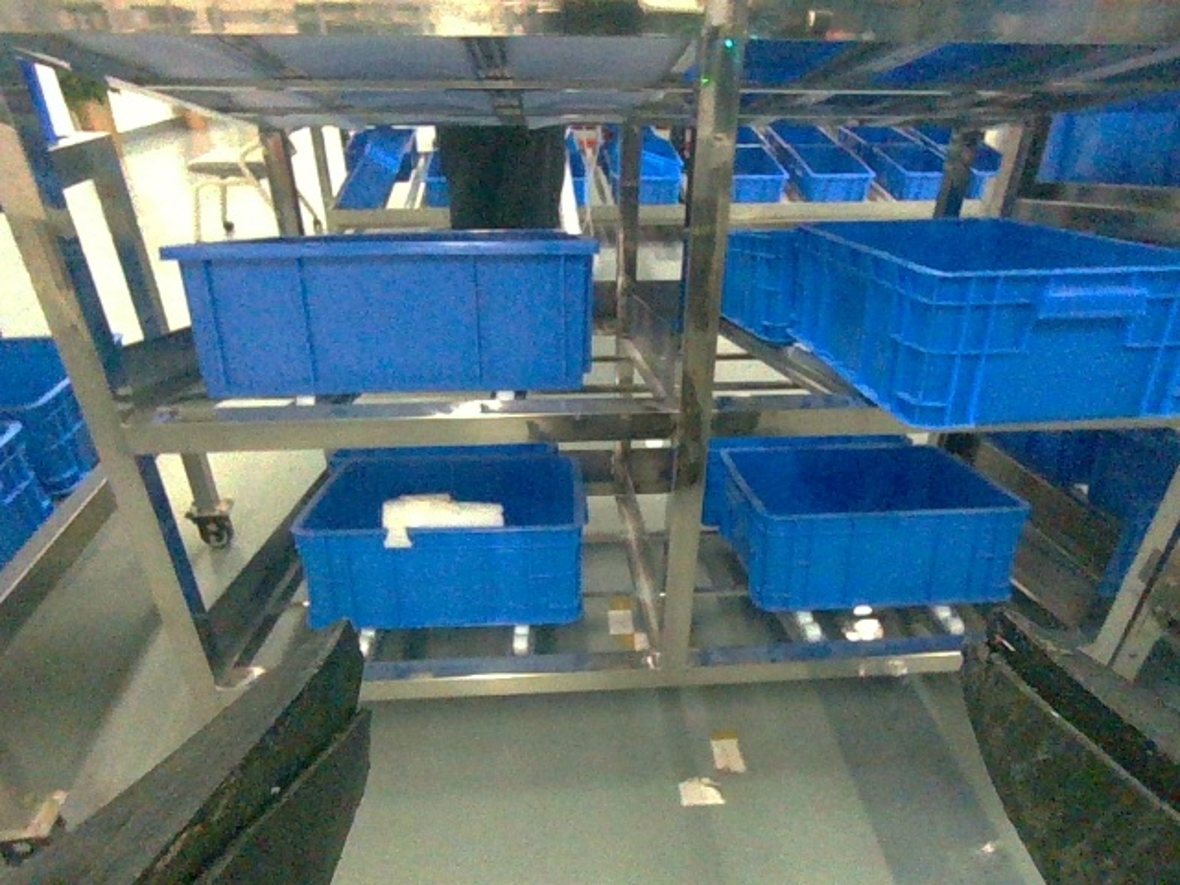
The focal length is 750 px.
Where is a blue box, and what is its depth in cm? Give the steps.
Location: (513, 572)
Endpoints: (298, 545), (580, 537)
Apparent span = √((580 − 298)² + (545 − 537)²) = 282 px
Real span ≈ 40.3 cm
Depth = focal length × real span / apparent span = 750 × 40.3 / 282 = 107.2 cm
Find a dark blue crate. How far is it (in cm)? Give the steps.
Location: (456, 308)
Endpoints: (192, 318), (590, 308)
Apparent span = √((590 − 192)² + (318 − 308)²) = 398 px
Real span ≈ 44.9 cm
Depth = focal length × real span / apparent span = 750 × 44.9 / 398 = 84.6 cm
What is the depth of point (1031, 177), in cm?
140.3
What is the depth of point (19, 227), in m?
0.72
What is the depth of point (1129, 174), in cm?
125.2
